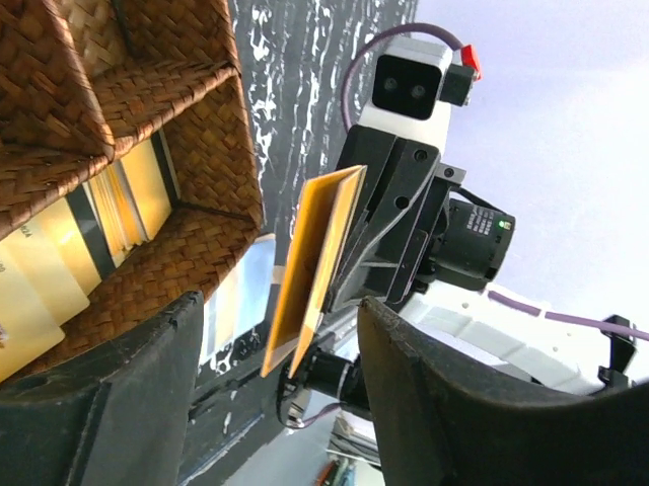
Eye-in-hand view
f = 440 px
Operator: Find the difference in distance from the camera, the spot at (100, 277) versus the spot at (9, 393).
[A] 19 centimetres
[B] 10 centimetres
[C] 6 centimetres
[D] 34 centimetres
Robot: [A] 19 centimetres
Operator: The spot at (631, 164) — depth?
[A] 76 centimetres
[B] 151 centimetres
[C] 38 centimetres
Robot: [A] 76 centimetres
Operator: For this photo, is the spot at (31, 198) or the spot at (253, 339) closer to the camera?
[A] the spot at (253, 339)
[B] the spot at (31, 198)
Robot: [B] the spot at (31, 198)
